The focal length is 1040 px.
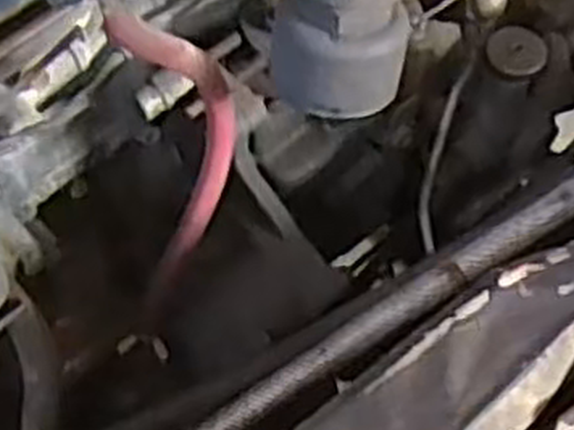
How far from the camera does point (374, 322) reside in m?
0.530

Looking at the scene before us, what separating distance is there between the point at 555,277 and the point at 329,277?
0.178 metres

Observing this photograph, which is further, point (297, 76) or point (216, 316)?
point (216, 316)

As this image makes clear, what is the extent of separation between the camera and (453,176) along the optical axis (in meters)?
0.679

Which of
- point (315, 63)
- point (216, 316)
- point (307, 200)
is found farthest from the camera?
point (307, 200)

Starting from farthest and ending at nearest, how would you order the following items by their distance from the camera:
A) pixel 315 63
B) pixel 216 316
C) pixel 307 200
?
pixel 307 200 → pixel 216 316 → pixel 315 63

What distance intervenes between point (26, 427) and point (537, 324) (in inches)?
10.69

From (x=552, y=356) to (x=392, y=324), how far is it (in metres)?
0.146

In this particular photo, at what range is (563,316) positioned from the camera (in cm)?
38.5

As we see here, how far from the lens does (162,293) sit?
0.532 m

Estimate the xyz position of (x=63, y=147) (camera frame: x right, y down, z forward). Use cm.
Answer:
(-13.0, -3.9, 59.9)

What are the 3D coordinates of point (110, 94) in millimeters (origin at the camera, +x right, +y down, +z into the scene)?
(-104, -71, 610)

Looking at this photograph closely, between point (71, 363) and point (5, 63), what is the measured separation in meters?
0.231

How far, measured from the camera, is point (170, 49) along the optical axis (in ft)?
1.300

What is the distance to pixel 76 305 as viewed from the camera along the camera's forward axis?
675 millimetres

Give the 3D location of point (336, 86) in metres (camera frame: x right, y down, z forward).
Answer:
(0.019, -0.049, 0.398)

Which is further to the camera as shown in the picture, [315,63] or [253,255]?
[253,255]

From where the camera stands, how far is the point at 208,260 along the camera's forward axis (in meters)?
0.549

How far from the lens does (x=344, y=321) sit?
53.8 cm

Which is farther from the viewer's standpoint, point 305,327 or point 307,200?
point 307,200

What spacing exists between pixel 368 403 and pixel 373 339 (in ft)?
0.435

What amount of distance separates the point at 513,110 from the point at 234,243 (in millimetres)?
214

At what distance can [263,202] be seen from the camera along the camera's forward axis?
21.97 inches
